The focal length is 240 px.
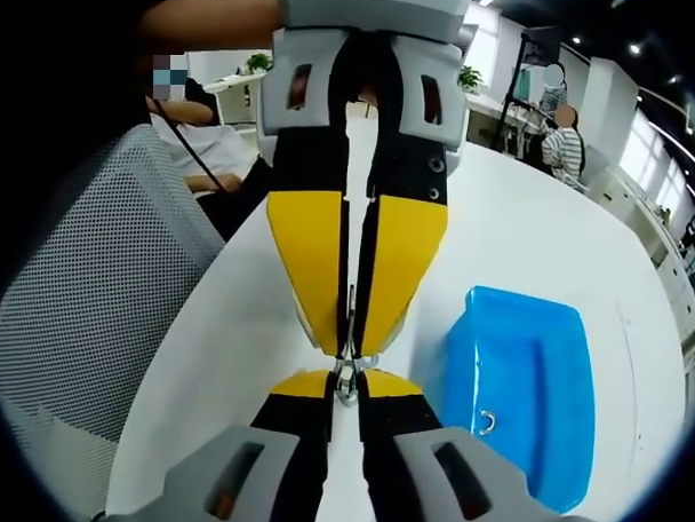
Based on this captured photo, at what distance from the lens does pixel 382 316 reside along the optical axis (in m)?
0.066

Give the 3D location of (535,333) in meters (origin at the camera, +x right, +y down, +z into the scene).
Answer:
(0.168, 0.065, 0.161)

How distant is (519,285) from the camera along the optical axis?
0.218 metres

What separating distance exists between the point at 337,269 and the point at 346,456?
0.133 meters

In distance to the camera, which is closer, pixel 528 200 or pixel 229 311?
pixel 229 311

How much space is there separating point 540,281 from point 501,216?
11.8 cm

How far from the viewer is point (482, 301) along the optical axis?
0.486ft

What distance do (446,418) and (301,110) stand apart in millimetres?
183

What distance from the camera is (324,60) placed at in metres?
0.068

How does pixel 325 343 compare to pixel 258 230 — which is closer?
pixel 325 343

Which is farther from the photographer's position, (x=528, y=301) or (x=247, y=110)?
(x=247, y=110)

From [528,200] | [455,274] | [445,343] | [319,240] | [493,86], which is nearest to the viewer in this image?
[319,240]

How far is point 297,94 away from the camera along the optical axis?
0.227ft

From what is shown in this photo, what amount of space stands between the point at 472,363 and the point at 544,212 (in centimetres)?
39.6

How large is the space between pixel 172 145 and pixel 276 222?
2.612 feet

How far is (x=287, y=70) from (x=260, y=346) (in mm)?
172

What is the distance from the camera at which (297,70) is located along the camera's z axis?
0.069 metres

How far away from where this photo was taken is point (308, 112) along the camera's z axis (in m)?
0.066

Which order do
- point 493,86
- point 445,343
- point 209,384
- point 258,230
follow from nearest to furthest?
point 209,384, point 445,343, point 258,230, point 493,86

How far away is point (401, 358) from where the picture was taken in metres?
0.166

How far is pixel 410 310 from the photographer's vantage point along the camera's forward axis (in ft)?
0.637

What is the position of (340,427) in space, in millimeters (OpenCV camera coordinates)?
(-5, 108, 131)

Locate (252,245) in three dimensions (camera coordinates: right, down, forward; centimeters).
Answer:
(-9.7, -1.6, 23.3)
